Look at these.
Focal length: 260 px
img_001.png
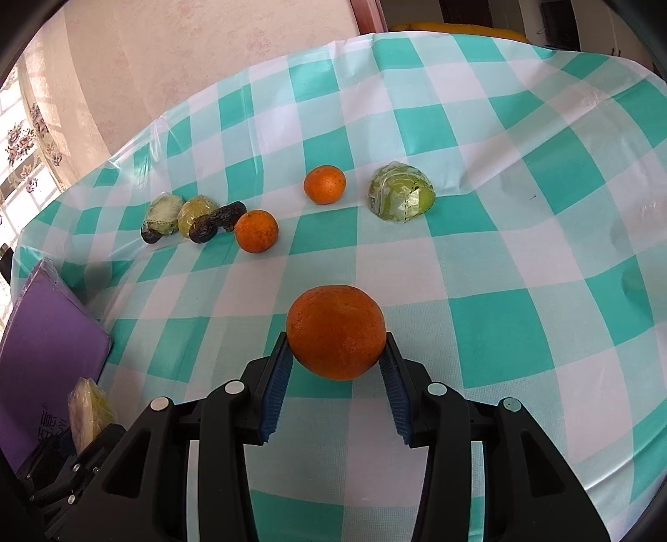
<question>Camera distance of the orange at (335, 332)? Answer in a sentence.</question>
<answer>The distance from the camera to the orange at (335, 332) is 3.9 inches.</answer>
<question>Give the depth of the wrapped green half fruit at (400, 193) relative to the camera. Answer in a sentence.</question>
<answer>The estimated depth of the wrapped green half fruit at (400, 193) from the camera is 7.5 inches.</answer>
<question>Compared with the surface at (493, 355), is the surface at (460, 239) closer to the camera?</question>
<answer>no</answer>
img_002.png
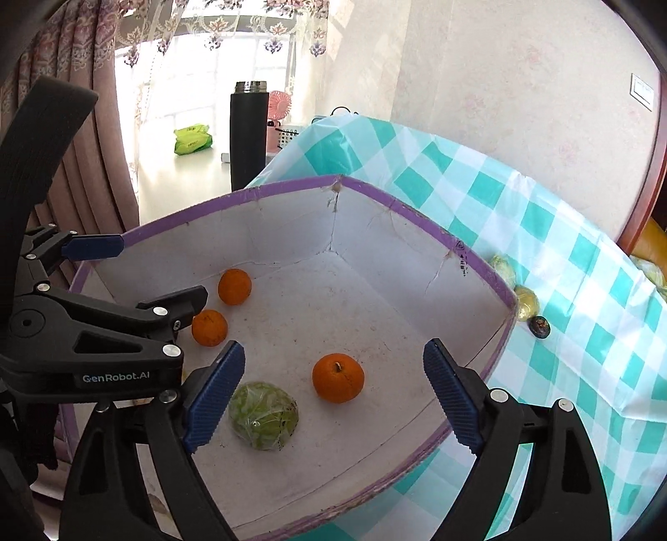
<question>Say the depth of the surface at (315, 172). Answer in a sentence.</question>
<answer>The camera is separated from the surface at (315, 172) by 11.9 inches.</answer>
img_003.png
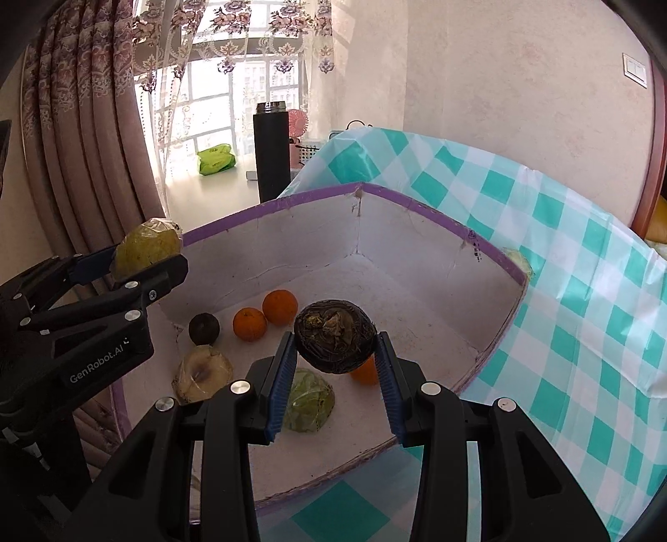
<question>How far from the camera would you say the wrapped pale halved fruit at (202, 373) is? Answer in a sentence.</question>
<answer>The wrapped pale halved fruit at (202, 373) sits 8.0 inches from the camera.</answer>
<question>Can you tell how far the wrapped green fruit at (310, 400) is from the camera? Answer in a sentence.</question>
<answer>The camera depth at the wrapped green fruit at (310, 400) is 7.6 inches.</answer>
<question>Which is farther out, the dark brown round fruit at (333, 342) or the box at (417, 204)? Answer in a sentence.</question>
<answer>Between the box at (417, 204) and the dark brown round fruit at (333, 342), the one that lies farther from the camera is the box.</answer>
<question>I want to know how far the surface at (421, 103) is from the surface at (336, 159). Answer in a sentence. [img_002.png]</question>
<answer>The Euclidean distance from the surface at (421, 103) to the surface at (336, 159) measures 26.1 inches.</answer>
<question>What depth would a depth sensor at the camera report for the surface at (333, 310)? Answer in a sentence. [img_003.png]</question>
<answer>The range from the camera to the surface at (333, 310) is 4.6 inches.</answer>
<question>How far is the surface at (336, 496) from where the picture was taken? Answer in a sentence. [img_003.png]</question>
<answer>The z-distance from the camera to the surface at (336, 496) is 6.0 inches.</answer>
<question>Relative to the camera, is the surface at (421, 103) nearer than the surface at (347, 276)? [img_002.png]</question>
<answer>no</answer>
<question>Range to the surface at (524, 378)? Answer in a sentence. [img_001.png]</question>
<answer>The surface at (524, 378) lies at roughly 3.9 inches from the camera.</answer>
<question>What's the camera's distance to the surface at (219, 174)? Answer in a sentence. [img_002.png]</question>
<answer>Relative to the camera, the surface at (219, 174) sits at a depth of 20.5 inches.</answer>
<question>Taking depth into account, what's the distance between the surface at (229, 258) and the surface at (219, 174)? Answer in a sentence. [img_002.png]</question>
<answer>The surface at (229, 258) and the surface at (219, 174) sit about 14.1 inches from each other.</answer>
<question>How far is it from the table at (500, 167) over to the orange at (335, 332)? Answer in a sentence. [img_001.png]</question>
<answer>A straight line from the table at (500, 167) to the orange at (335, 332) would be 7.9 inches long.</answer>
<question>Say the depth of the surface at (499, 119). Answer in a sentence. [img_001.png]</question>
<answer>The camera is separated from the surface at (499, 119) by 7.5 inches.</answer>
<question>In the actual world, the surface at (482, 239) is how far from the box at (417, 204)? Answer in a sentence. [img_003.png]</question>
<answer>The segment joining the surface at (482, 239) and the box at (417, 204) has a length of 3.5 inches.</answer>
